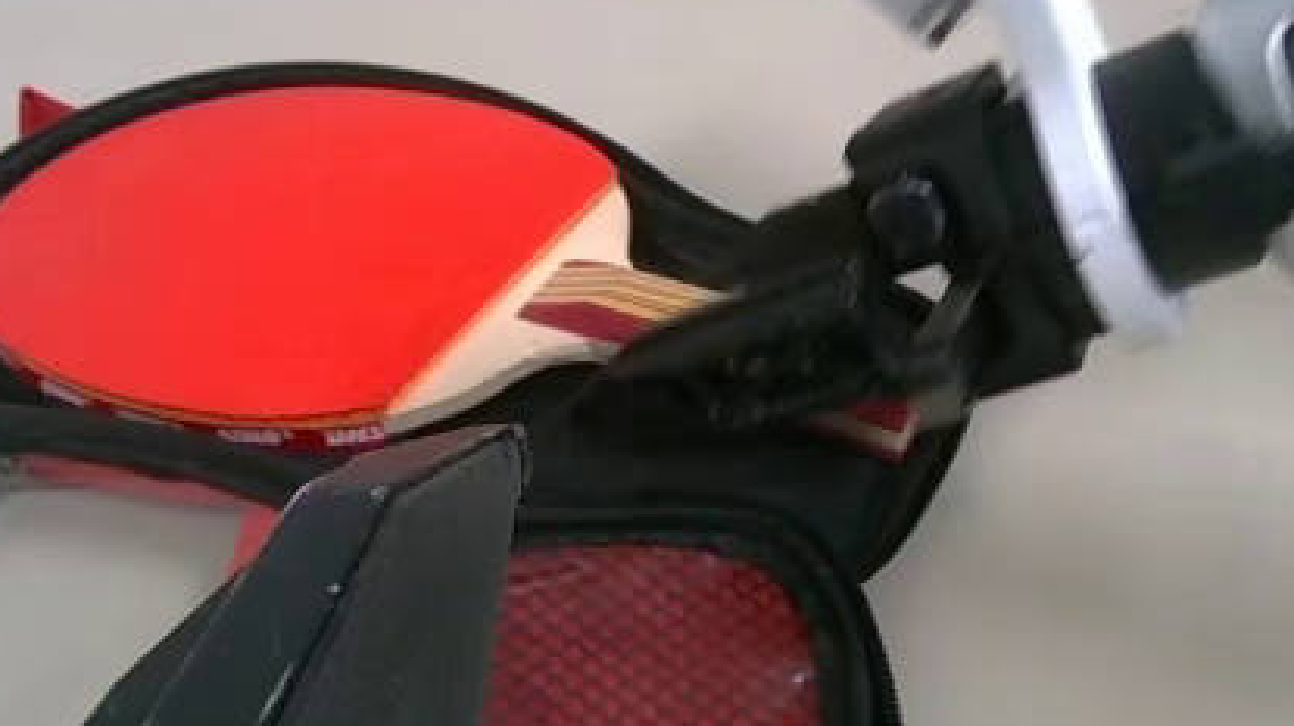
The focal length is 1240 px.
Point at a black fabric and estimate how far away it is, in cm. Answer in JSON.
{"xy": [855, 500], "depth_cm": 26.2}
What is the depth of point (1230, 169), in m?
0.21
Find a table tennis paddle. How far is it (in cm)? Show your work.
Pixel: (266, 266)
Edges: (4, 358), (615, 170)
Span in the image = sqrt((615 - 4)^2 + (358 - 170)^2) = 639 px
Actual span: about 15.2 cm
Depth = focal length * actual span / span in the image = 1240 * 15.2 / 639 = 29.5 cm
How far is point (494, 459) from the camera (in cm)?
9.5
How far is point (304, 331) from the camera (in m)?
0.29
